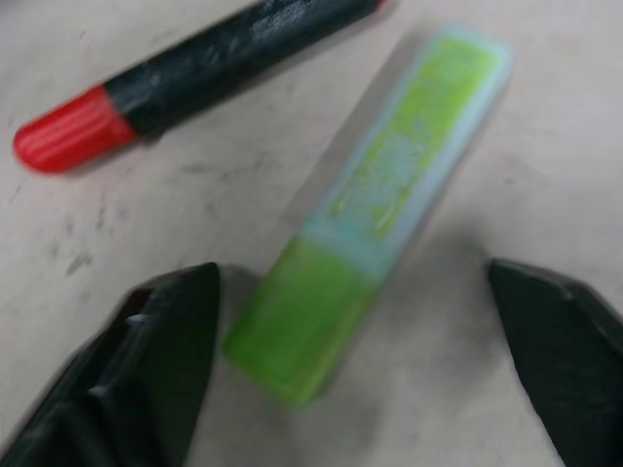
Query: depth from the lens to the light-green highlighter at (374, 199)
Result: I'd estimate 3.8 in.
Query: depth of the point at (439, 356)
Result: I'd estimate 3.6 in.
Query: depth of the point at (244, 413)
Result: I'd estimate 3.5 in.
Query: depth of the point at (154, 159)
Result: I'd estimate 4.6 in.
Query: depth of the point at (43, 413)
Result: I'd estimate 2.2 in.
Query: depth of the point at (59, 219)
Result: I'd estimate 4.5 in.
